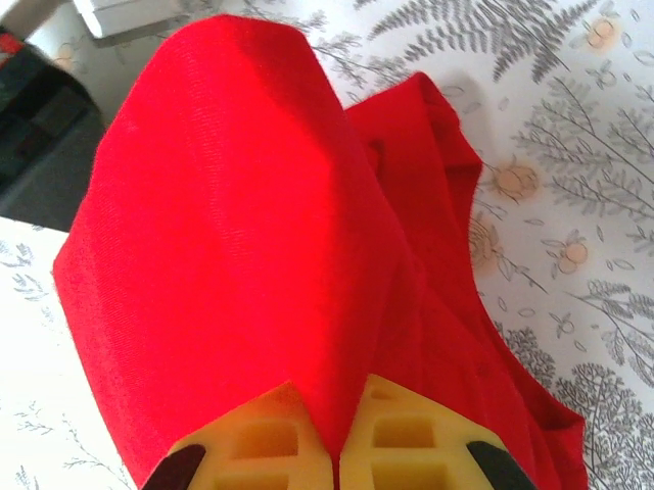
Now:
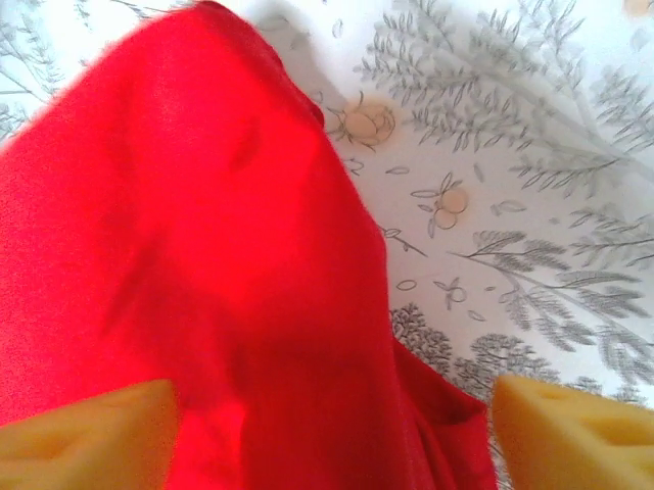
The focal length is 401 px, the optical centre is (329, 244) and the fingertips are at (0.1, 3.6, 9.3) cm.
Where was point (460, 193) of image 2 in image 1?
[582, 247]
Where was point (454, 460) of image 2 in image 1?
[554, 457]
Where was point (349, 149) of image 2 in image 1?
[498, 199]
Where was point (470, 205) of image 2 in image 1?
[589, 258]
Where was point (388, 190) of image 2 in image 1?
[524, 235]
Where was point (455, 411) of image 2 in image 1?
[555, 420]
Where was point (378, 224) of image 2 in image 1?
[511, 261]
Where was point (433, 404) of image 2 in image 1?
[537, 412]
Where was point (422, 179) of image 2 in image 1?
[553, 231]
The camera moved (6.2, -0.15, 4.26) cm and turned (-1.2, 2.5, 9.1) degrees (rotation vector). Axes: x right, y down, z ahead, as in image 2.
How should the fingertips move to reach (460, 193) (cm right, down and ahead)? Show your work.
Match in image 1: (582, 247)
Lens distortion: small
With the camera's turn undone = (582, 247) rotated by (1.2, -2.5, -9.1) degrees = (555, 201)
Parallax in x = 555 − 460 = 95 px
Pixels from centre = 555 − 329 = 226 px
Depth = (focal length × move right − pixels from centre × move ahead) / parallax = (401 × 6.2 − 226 × 4.26) / 95 = (2486.2 − 962.76) / 95 = 1523.44 / 95 = 16.0 cm
Right of the camera = (x − centre x) × depth / focal length = (460 − 329) × 16.0 / 401 = 5.2 cm
Down from the camera = (y − centre y) × depth / focal length = (193 − 244) × 16.0 / 401 = -2.0 cm
Offset = (right, down, depth) − fingertips = (5.2, -2.0, 16.0) − (0.1, 3.6, 9.3) = (5.1, -5.6, 6.7) cm
Between the fingers? no
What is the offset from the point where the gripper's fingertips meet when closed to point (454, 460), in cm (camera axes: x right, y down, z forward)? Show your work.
Match in image 1: (554, 457)
Lens distortion: small
With the camera's turn undone = (554, 457) rotated by (1.2, -2.5, -9.1) degrees = (558, 406)
Parallax in x = 558 − 454 = 104 px
Pixels from centre = 558 − 329 = 229 px
Depth = (focal length × move right − pixels from centre × move ahead) / parallax = (401 × 6.2 − 229 × 4.26) / 104 = (2486.2 − 975.54) / 104 = 1510.66 / 104 = 14.5 cm
Right of the camera = (x − centre x) × depth / focal length = (454 − 329) × 14.5 / 401 = 4.5 cm
Down from the camera = (y − centre y) × depth / focal length = (460 − 244) × 14.5 / 401 = 7.8 cm
Offset = (right, down, depth) − fingertips = (4.5, 7.8, 14.5) − (0.1, 3.6, 9.3) = (4.4, 4.2, 5.2) cm
Between the fingers? no
